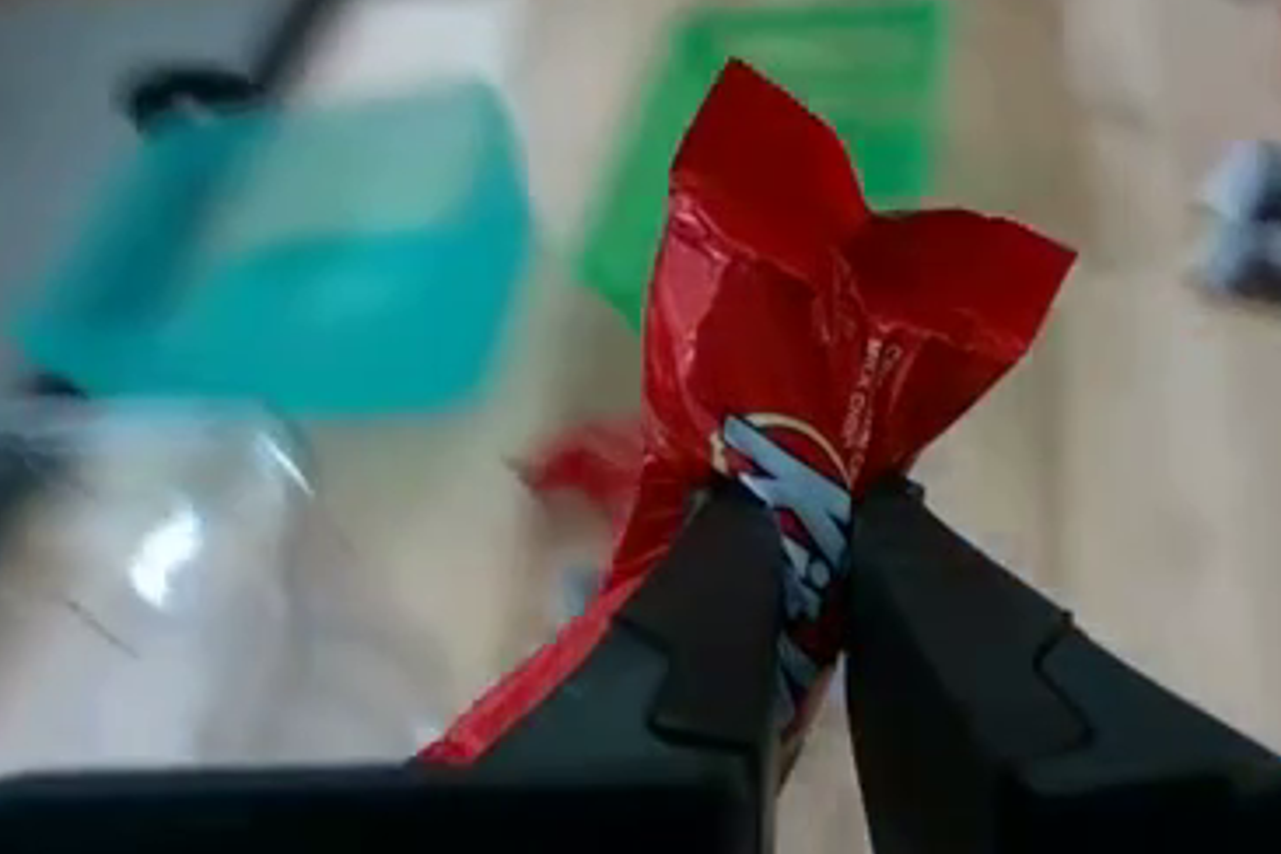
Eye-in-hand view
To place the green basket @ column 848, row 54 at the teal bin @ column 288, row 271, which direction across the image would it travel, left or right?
left
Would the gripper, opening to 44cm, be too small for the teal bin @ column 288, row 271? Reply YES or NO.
NO
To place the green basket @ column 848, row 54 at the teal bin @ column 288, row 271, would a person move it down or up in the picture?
down
